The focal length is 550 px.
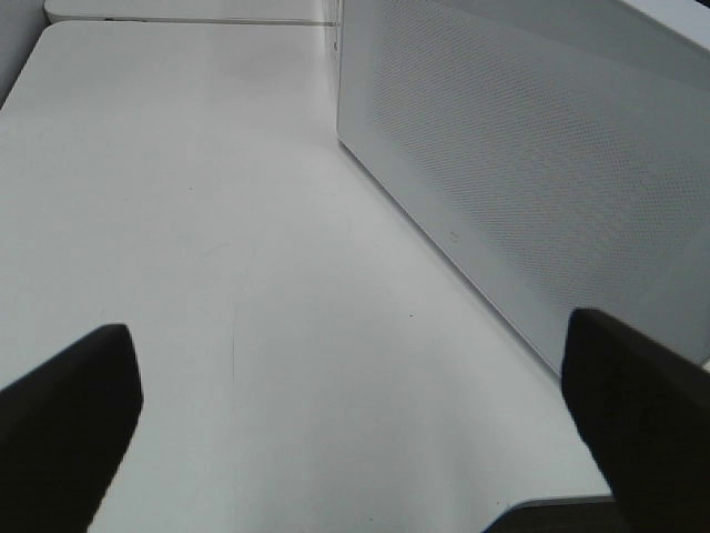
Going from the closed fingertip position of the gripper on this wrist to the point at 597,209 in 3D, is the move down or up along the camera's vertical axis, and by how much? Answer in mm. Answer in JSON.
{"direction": "up", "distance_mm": 50}

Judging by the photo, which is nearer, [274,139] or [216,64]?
[274,139]

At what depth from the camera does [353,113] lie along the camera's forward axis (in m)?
0.498

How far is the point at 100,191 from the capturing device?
48.5cm

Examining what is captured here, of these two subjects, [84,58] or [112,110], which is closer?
[112,110]

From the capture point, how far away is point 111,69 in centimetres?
60.7

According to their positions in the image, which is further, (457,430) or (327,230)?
(327,230)

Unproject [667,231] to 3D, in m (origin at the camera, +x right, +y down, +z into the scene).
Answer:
(0.153, -0.005, 0.269)

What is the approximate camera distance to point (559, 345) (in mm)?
373

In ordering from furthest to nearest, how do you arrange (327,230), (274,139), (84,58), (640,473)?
(84,58) → (274,139) → (327,230) → (640,473)

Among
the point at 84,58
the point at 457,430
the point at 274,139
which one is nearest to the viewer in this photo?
the point at 457,430

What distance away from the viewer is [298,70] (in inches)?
24.71

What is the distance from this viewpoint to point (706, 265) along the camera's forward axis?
0.848 feet

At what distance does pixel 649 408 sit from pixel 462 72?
0.962 feet

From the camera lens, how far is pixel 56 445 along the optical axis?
8.9 cm

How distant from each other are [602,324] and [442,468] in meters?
0.268

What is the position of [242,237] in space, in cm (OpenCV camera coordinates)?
(-9.3, -0.4, 46.1)

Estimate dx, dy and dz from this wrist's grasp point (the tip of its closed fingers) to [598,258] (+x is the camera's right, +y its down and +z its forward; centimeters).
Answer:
(14.0, -2.3, 19.3)

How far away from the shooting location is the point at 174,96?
1.913 feet

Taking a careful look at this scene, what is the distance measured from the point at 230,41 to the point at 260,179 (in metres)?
0.245

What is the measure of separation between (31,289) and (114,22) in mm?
397

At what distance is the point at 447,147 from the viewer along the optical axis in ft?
1.294

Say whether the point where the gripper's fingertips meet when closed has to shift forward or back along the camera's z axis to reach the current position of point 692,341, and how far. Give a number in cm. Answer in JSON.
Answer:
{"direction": "forward", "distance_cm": 15.9}

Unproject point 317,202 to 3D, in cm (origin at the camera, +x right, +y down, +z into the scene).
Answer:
(-3.2, -3.6, 49.2)

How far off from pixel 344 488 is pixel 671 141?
260 mm

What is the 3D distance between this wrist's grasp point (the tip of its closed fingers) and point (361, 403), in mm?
262

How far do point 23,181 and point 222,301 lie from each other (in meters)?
0.226
